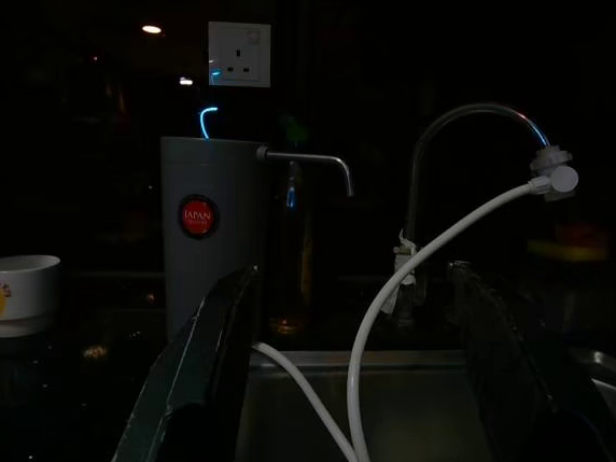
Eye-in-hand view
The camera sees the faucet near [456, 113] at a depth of 50.5 centimeters.
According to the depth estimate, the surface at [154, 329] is 54.1 centimeters from the camera.
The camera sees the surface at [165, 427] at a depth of 6.3 centimeters.
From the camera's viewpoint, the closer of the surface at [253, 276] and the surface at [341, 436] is the surface at [253, 276].
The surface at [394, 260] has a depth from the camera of 59.2 centimeters.
